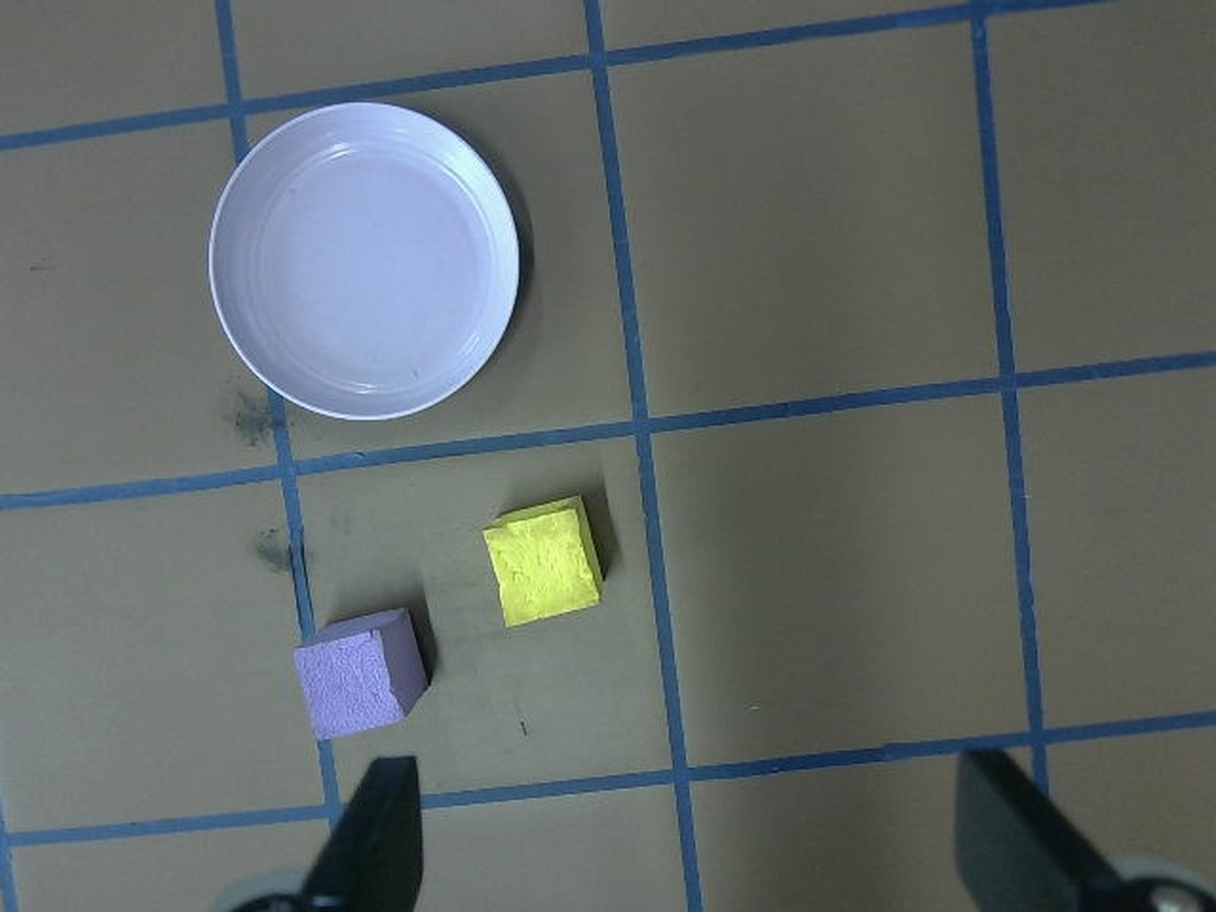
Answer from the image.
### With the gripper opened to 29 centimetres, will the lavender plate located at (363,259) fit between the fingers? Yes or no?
yes

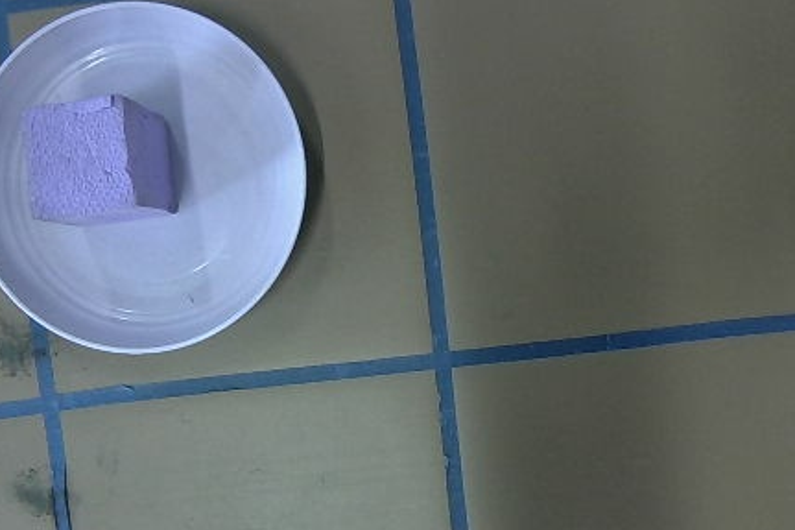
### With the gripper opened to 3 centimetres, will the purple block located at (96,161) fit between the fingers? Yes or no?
no

